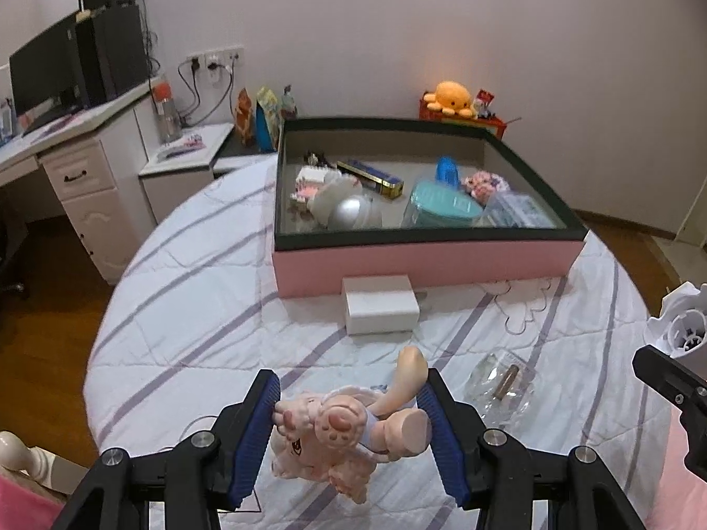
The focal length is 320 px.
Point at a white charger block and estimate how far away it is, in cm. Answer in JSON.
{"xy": [377, 304], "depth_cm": 21.8}
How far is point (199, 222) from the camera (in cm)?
29.7
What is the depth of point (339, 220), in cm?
24.7
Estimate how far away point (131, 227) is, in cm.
95.1
